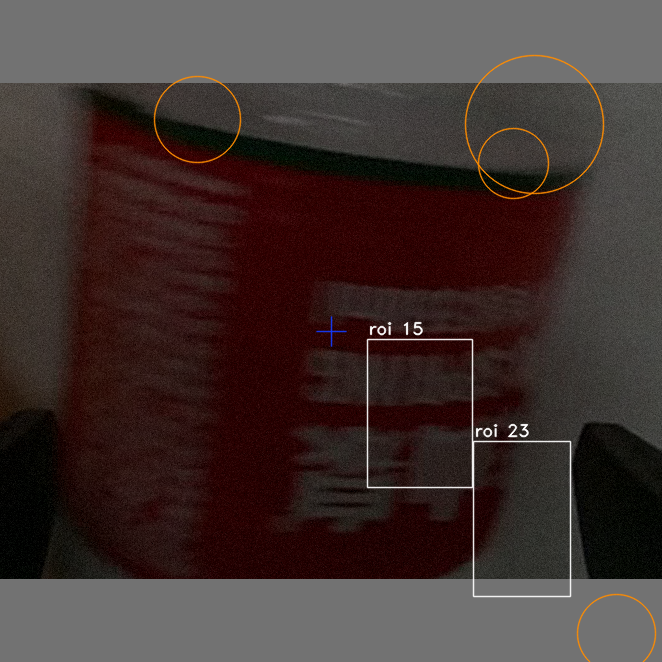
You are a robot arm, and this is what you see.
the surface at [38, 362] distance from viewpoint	17.5 centimetres.
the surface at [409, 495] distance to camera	12.2 centimetres.
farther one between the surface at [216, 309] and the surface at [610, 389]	The surface at [610, 389].
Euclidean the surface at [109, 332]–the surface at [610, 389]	9.1 centimetres.
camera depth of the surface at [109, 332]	11.9 centimetres.
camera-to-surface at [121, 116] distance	11.2 centimetres.
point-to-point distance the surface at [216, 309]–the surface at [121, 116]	2.4 centimetres.
